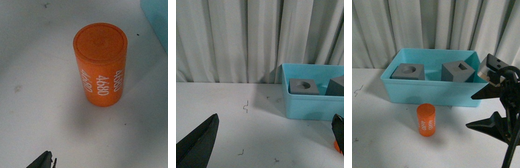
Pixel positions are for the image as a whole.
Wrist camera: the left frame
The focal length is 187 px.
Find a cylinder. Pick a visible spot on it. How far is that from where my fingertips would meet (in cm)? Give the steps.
Where the fingertips would meet: pixel (119, 152), depth ~ 10.0 cm
Cylinder: pixel (100, 63), depth ~ 14.8 cm
Ahead = object depth - fingertip depth = 14.8 - 10.0 = 4.8 cm
Right of the fingertips ~ -1.1 cm
Down from the fingertips ~ -6.0 cm
Straight-line distance = sqrt(ahead**2 + right**2 + down**2) = sqrt(4.8**2 + (-1.1)**2 + (-6.0)**2) = 7.8 cm
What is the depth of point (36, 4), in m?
0.29
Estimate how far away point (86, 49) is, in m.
0.15
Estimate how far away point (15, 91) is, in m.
0.23
